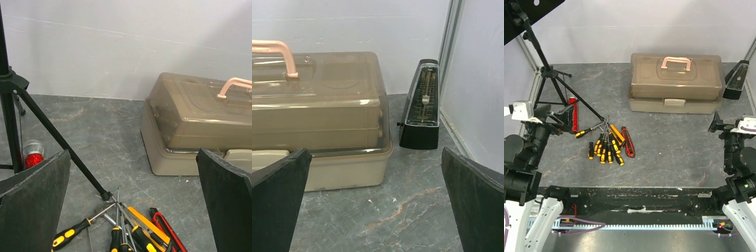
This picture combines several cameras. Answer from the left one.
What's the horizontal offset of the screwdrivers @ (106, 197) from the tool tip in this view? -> 7 centimeters to the left
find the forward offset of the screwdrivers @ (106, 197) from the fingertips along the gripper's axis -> 12 centimeters
